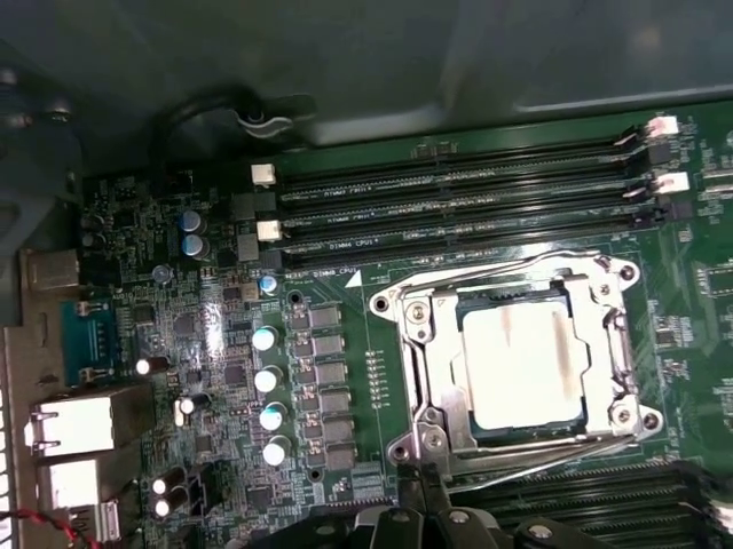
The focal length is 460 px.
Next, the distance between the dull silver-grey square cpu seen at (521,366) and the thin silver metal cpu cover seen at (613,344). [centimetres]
3.6
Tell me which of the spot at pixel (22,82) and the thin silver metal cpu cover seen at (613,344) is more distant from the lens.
thin silver metal cpu cover seen at (613,344)
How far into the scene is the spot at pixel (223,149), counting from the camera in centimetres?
16.8
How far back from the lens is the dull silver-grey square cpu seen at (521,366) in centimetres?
16.3
